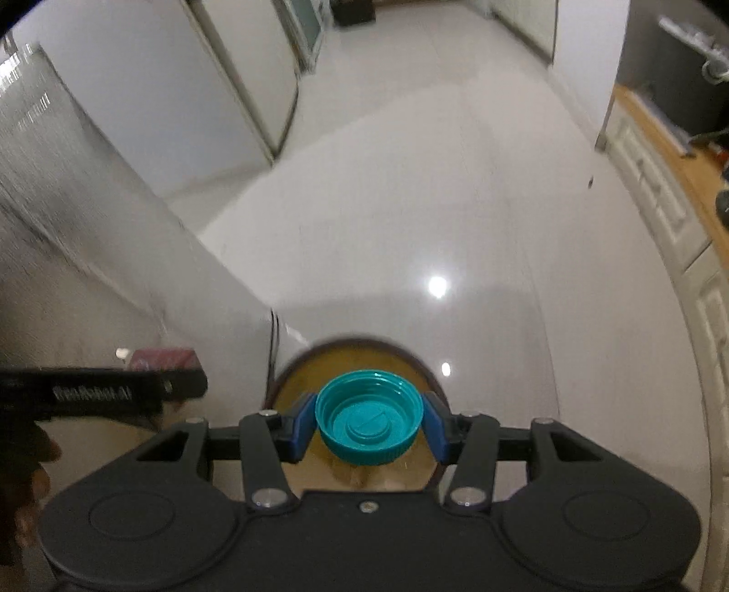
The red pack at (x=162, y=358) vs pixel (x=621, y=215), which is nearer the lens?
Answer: the red pack at (x=162, y=358)
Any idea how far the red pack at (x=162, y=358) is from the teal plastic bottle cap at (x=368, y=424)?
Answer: 0.142 m
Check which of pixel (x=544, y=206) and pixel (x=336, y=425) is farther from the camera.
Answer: pixel (x=544, y=206)
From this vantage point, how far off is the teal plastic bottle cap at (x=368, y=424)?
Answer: 0.129 m
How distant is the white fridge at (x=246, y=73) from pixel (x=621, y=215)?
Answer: 1.140 m
